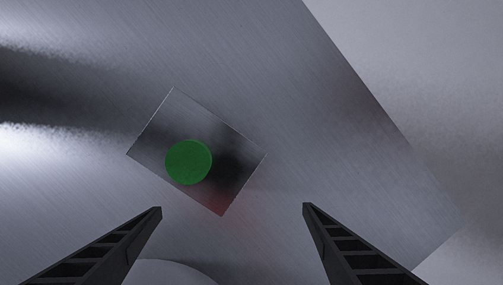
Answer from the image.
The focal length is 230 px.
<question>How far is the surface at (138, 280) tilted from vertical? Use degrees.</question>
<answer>5 deg</answer>
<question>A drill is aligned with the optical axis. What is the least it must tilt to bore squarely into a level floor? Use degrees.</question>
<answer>6 deg</answer>
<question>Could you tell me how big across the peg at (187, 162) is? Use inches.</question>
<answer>1.0 inches</answer>
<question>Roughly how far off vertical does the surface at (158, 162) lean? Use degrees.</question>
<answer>90 deg</answer>
